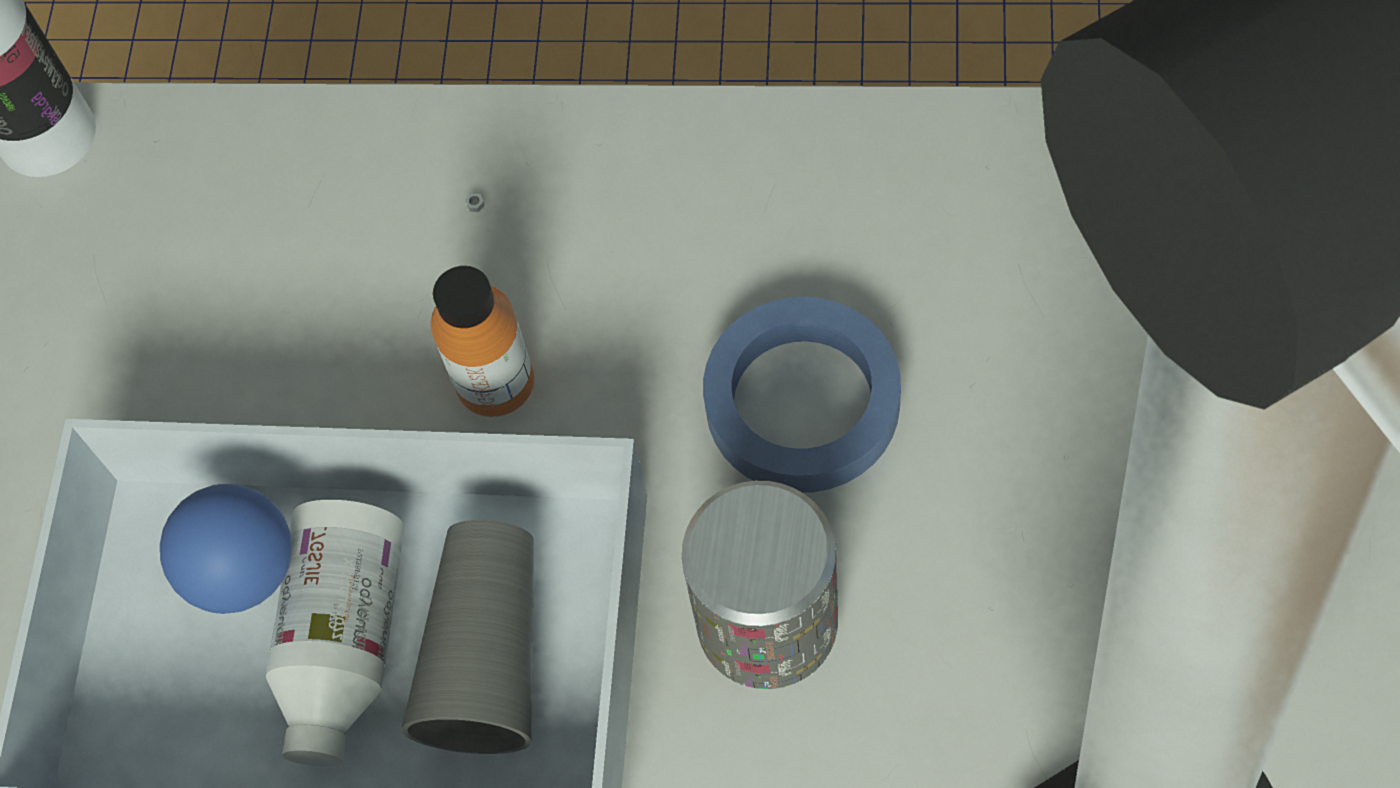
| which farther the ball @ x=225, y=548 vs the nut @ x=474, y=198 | The nut. |
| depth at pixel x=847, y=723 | 105.1 cm. |
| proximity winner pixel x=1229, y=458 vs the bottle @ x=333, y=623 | Pixel x=1229, y=458. |
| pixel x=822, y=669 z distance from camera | 106.4 cm. |
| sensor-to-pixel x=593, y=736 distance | 105.4 cm. |
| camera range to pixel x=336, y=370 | 115.9 cm. |
